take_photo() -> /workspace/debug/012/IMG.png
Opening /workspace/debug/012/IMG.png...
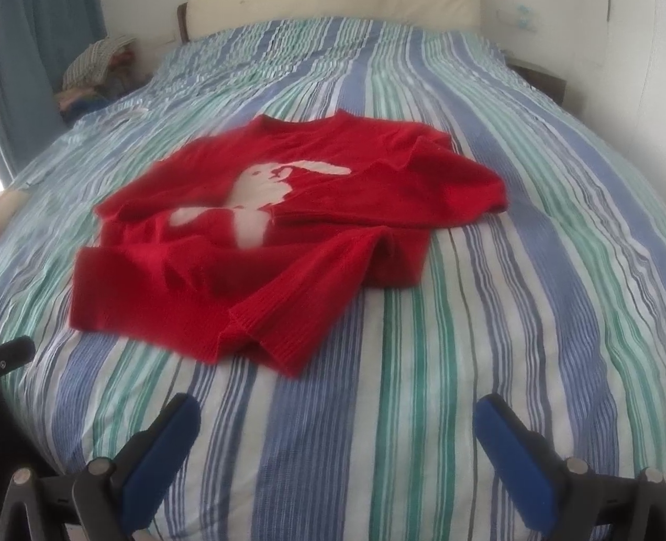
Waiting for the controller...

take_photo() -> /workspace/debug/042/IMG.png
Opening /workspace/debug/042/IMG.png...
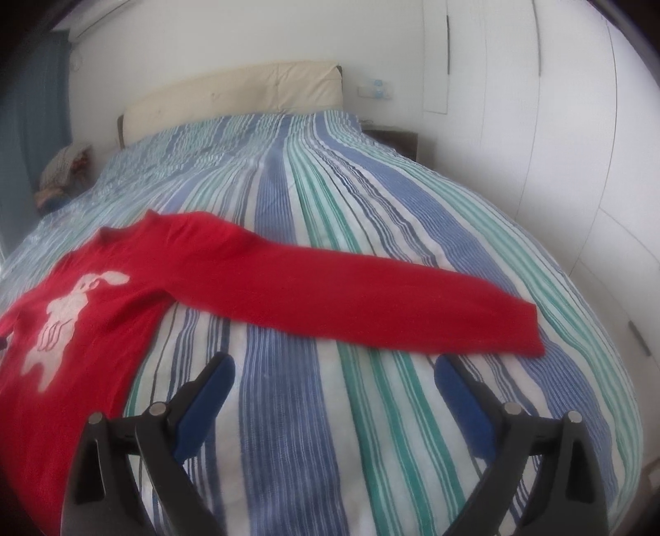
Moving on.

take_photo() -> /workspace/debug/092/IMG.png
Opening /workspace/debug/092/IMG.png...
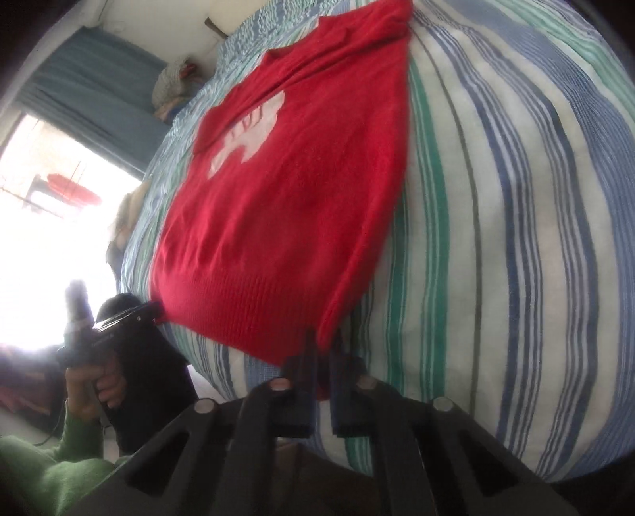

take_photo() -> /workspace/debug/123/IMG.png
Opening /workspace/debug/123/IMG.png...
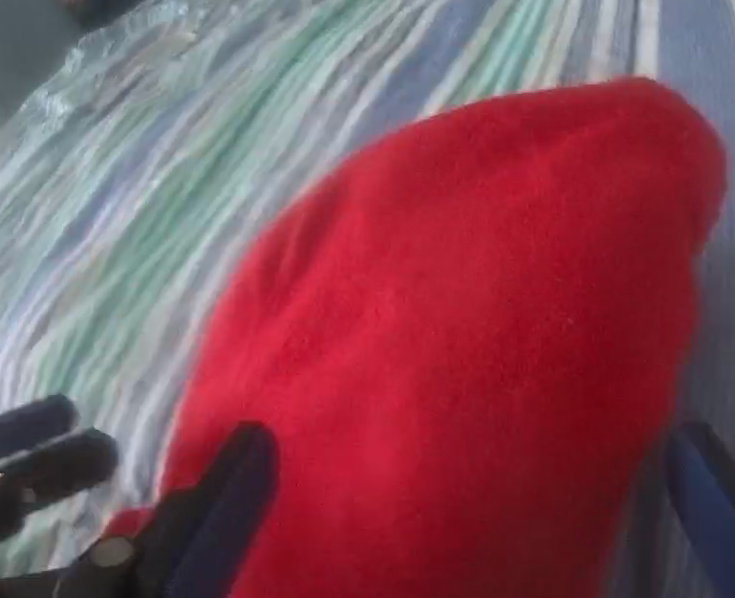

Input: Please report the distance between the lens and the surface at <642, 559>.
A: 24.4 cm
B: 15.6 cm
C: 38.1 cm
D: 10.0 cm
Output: B
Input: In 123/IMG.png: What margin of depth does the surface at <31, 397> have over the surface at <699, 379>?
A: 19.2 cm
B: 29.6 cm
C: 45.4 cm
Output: A
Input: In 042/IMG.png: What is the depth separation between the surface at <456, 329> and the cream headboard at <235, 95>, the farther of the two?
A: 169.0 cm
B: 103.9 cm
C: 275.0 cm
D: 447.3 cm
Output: B
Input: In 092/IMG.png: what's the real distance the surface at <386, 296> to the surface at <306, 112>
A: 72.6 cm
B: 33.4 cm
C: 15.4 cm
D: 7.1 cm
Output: C
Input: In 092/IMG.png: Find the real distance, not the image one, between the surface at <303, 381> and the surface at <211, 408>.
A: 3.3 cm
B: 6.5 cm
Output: A
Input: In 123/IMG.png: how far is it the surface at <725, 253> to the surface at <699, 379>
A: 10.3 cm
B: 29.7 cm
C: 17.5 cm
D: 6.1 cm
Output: D
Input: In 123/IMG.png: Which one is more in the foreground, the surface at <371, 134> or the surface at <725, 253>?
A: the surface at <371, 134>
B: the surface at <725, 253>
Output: B
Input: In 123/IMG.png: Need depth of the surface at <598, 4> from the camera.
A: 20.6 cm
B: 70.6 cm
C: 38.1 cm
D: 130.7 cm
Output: C
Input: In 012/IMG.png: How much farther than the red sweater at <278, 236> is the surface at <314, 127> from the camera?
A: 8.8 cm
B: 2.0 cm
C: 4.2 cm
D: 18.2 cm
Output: D
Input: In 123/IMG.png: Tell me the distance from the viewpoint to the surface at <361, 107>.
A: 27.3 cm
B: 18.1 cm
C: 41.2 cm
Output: C
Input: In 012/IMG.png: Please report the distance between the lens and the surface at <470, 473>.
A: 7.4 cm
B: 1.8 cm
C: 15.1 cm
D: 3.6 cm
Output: C
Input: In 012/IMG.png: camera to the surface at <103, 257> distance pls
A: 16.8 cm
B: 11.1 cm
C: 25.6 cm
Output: C
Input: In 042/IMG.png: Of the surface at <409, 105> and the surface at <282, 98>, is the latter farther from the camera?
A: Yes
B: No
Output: B
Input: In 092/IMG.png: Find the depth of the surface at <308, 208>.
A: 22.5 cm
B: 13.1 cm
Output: B
